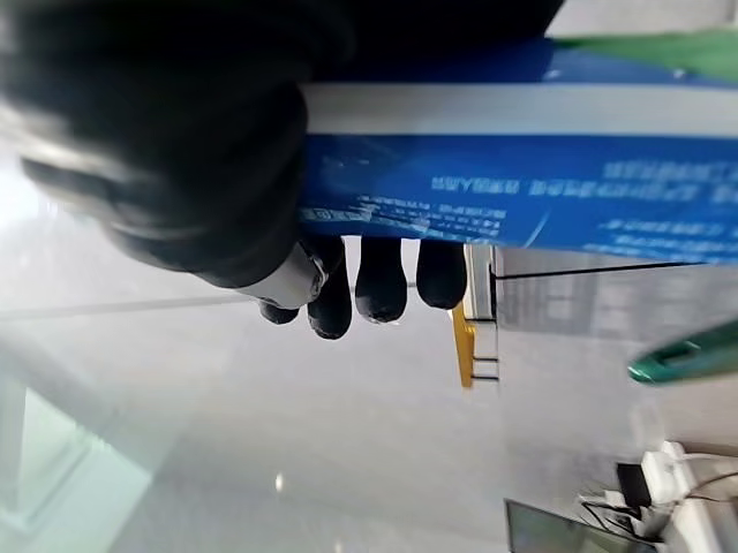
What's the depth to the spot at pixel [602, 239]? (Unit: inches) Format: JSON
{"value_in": 3.7}
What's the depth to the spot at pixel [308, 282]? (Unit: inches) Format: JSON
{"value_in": 4.2}
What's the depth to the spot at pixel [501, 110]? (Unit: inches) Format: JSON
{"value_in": 2.7}
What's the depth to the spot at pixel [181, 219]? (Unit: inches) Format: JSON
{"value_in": 2.5}
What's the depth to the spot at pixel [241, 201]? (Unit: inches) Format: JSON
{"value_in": 2.6}
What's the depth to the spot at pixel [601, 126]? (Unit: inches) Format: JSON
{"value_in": 2.7}
